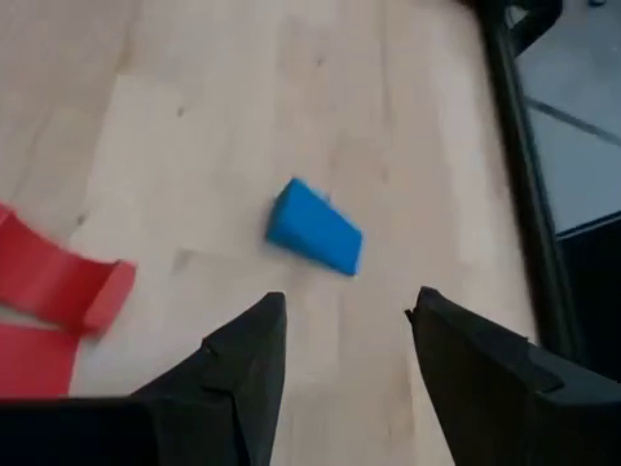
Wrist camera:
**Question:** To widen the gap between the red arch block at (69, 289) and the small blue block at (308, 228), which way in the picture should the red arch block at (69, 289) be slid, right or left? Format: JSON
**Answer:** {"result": "left"}

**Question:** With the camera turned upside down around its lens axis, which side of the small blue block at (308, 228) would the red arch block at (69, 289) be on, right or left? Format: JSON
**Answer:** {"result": "right"}

